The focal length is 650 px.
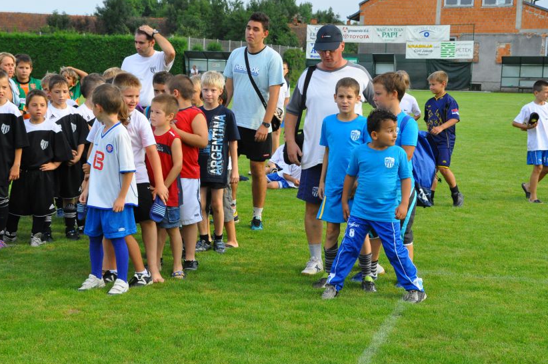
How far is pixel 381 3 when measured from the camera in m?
53.0

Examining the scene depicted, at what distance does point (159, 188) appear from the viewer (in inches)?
210

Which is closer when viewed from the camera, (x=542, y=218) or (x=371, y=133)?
(x=371, y=133)

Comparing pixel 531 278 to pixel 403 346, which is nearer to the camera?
pixel 403 346

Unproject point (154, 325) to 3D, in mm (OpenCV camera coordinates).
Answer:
(-818, 982, 4449)

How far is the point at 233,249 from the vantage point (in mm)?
6757

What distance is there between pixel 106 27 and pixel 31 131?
65644 mm

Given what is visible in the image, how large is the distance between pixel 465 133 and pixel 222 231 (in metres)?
13.7

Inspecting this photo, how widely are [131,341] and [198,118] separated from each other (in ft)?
7.66

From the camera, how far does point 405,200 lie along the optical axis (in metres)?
5.03

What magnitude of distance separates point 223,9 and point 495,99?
35115mm

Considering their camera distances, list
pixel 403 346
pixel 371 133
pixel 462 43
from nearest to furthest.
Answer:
pixel 403 346 → pixel 371 133 → pixel 462 43

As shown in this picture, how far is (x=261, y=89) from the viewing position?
23.5ft

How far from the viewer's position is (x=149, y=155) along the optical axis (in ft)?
17.4

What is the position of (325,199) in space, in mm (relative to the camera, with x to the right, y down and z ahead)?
(431, 144, 5532)

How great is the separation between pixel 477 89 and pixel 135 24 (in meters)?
36.5

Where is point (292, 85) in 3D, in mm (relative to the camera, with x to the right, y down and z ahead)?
(1127, -5936, 40170)

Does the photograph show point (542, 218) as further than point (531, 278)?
Yes

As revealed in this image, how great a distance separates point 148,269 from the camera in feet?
18.4

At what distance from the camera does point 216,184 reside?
644cm

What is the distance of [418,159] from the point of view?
5.54 metres

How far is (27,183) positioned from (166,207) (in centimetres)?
208

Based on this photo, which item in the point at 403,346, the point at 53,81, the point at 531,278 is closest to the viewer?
the point at 403,346
